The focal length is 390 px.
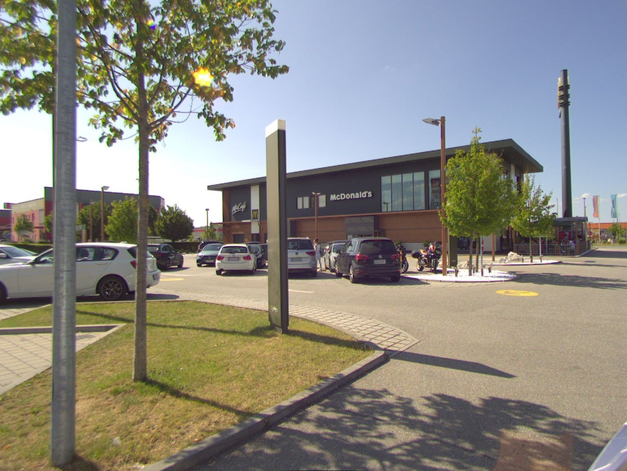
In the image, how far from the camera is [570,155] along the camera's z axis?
141ft

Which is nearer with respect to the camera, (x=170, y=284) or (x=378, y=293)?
(x=378, y=293)

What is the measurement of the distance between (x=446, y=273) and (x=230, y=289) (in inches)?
318

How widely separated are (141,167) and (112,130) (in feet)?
3.62

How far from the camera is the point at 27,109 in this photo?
4.01 metres

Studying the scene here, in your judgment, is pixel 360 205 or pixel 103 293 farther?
pixel 360 205

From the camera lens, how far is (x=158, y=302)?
30.5 feet

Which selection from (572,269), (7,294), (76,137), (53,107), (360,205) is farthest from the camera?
(360,205)

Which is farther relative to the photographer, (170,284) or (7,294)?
(170,284)

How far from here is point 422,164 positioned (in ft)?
124

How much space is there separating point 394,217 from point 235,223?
24.9 metres

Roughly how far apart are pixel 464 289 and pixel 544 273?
6495 millimetres

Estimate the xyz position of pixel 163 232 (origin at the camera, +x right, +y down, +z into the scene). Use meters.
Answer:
(-20.82, -0.47, 54.91)

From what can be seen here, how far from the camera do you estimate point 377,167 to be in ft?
134

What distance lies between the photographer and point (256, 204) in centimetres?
5280

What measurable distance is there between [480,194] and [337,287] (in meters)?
6.25

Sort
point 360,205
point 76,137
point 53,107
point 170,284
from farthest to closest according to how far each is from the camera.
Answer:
point 360,205
point 170,284
point 53,107
point 76,137

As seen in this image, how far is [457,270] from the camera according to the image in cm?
1649

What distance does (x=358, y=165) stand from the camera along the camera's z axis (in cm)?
4033

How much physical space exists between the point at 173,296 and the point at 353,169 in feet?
110

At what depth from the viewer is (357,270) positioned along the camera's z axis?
12.5 meters

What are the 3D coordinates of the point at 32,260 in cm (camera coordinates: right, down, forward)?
(-667, 57, 946)

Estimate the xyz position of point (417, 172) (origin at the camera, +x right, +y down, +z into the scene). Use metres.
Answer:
(10.44, -6.05, 38.81)
